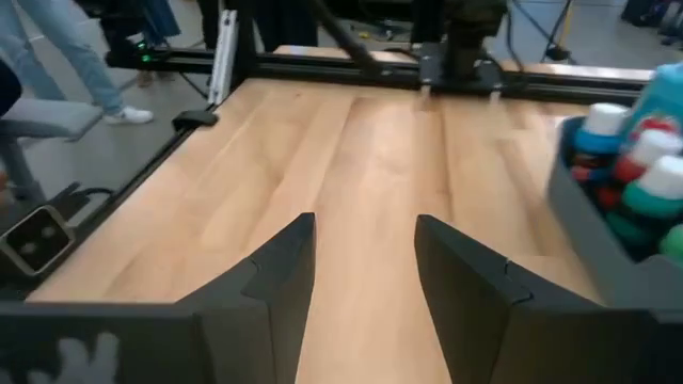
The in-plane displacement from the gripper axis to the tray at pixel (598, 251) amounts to 19 centimeters to the right and 8 centimeters down.
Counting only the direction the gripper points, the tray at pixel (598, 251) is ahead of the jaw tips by 14 centimeters.
